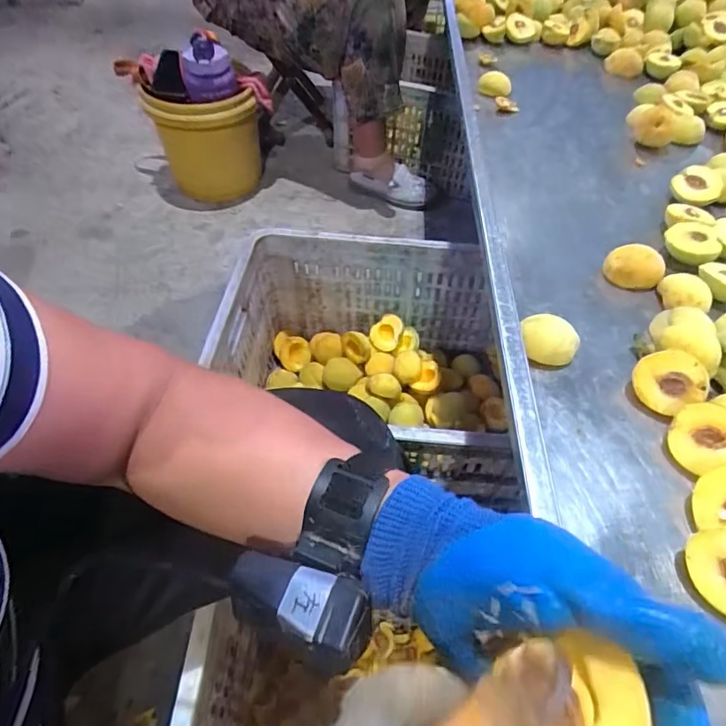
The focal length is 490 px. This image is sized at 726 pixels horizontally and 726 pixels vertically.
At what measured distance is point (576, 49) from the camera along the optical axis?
38.96 inches

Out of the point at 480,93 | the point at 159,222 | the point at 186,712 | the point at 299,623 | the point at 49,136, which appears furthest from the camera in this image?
the point at 49,136

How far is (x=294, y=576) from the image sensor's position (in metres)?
0.243

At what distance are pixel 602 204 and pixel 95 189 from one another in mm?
1305

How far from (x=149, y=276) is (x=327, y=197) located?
19.44 inches

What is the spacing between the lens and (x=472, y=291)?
81.6cm

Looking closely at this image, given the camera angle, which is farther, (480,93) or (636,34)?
(636,34)

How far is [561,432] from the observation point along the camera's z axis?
0.437 metres

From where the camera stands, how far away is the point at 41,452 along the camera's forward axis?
26.1 centimetres

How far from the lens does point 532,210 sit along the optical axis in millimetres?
640

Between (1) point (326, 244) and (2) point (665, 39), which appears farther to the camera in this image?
(2) point (665, 39)

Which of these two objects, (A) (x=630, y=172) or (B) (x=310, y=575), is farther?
(A) (x=630, y=172)

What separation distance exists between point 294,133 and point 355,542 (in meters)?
1.564

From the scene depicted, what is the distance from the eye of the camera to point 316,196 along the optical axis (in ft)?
4.307

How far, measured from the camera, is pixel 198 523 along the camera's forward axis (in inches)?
11.91

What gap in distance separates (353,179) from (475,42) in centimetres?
45.6

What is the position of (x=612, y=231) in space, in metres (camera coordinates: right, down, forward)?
(0.331, -0.175, 0.625)

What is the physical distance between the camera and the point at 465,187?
1.258 meters

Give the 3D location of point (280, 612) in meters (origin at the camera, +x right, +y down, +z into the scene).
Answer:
(-0.036, 0.111, 0.232)

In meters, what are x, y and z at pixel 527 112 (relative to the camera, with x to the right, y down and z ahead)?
(0.285, -0.433, 0.805)

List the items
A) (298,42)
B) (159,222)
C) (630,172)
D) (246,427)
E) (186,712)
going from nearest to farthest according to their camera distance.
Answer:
(246,427) < (186,712) < (630,172) < (298,42) < (159,222)

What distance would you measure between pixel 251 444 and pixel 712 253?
0.573 meters

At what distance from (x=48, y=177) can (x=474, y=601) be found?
170.4 centimetres
